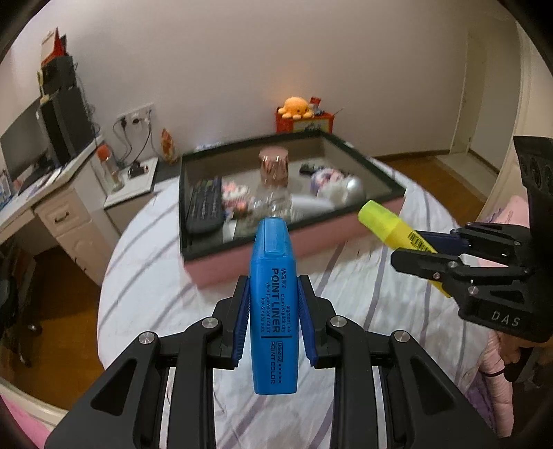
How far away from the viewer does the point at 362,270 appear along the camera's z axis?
22.3 centimetres

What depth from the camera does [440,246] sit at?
0.424 feet

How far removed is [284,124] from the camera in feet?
3.839

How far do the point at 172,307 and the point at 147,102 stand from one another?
1.226 meters

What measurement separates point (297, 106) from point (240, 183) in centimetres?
95.8

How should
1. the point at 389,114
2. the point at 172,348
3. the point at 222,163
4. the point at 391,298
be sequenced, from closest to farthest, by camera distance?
1. the point at 172,348
2. the point at 391,298
3. the point at 222,163
4. the point at 389,114

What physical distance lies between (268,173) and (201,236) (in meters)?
0.156

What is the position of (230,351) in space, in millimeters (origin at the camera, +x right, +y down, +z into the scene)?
(-15, 45, 67)

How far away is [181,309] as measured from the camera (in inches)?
7.81

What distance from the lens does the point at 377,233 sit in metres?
0.146

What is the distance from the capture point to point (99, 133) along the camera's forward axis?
2.886 feet

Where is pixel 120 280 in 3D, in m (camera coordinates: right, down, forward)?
(-0.197, 0.070, 0.222)

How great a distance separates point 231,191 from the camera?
0.964 ft

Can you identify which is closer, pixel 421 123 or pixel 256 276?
pixel 256 276

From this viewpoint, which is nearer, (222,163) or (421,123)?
(222,163)

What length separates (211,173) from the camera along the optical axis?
36.7 cm

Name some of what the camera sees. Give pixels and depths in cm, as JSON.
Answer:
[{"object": "blue highlighter", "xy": [273, 304], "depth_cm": 10.3}, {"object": "pink box", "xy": [222, 266], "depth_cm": 20.6}, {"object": "pink cup", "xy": [273, 168], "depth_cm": 31.4}, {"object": "bed cover", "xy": [166, 297], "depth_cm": 20.8}, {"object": "remote", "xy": [204, 204], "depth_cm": 25.6}, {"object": "yellow highlighter", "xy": [387, 225], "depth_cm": 13.9}]

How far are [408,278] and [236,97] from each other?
127.7 centimetres
